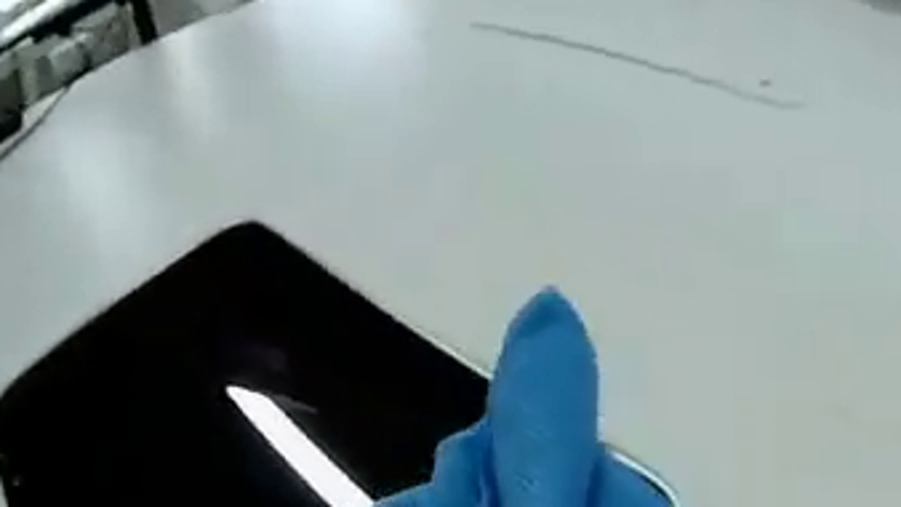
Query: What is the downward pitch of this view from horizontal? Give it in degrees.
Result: 38
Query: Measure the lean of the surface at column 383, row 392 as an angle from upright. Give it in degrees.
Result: 89
